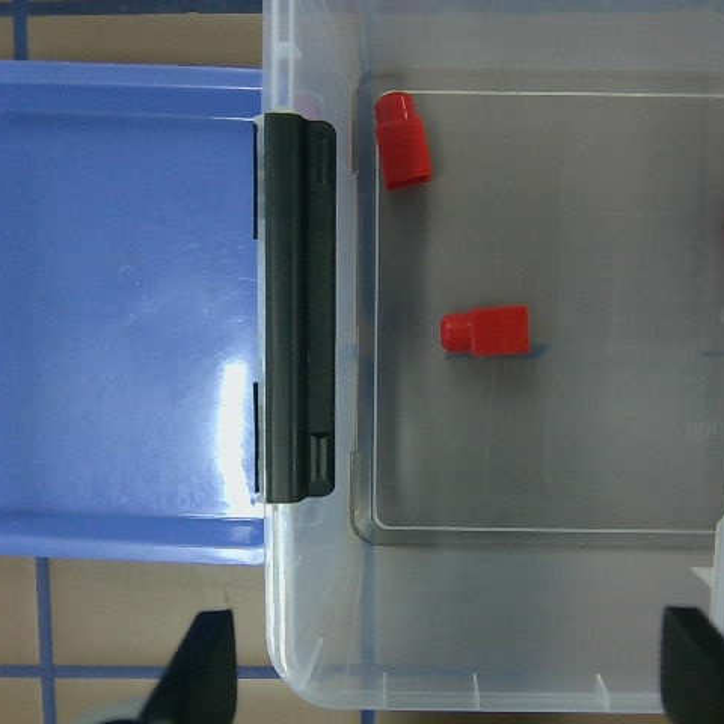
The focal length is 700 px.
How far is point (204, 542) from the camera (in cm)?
48.9
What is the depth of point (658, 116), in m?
0.480
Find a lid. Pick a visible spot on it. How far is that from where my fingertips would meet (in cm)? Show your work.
Where the fingertips would meet: at (453, 615), depth ≈ 16.0 cm
Lid: at (88, 249), depth ≈ 49.2 cm
Ahead = object depth - fingertip depth = 49.2 - 16.0 = 33.2 cm
Right of the fingertips ≈ -23.3 cm
Down from the fingertips ≈ -13.7 cm
Straight-line distance = sqrt(ahead^2 + right^2 + down^2) = sqrt(33.2^2 + (-23.3)^2 + (-13.7)^2) = 42.8 cm
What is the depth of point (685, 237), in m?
0.486
